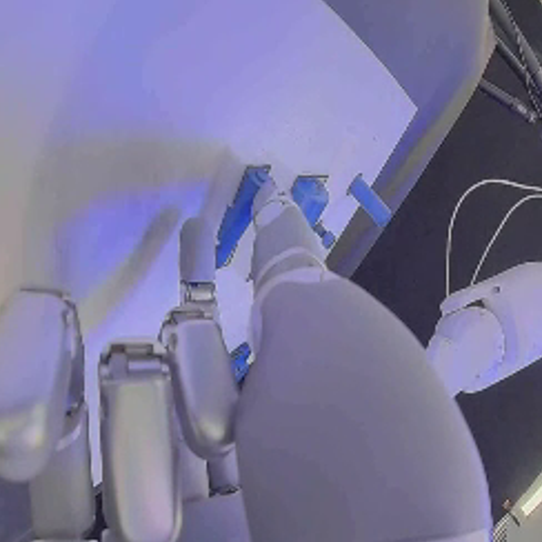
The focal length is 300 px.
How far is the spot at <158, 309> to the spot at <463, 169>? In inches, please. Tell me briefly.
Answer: 29.4 inches or so.
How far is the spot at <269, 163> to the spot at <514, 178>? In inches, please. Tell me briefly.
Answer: 28.9 inches or so.
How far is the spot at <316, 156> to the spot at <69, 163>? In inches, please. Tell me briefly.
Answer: 5.9 inches or so.
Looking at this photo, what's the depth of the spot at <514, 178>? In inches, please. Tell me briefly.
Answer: That's 22.8 inches.
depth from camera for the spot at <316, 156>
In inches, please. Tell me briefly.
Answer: It's about 7.5 inches away.
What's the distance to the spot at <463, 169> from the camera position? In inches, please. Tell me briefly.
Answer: Estimated at 25.1 inches.
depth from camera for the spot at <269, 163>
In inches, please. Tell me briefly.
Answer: I'd estimate 6.1 inches.
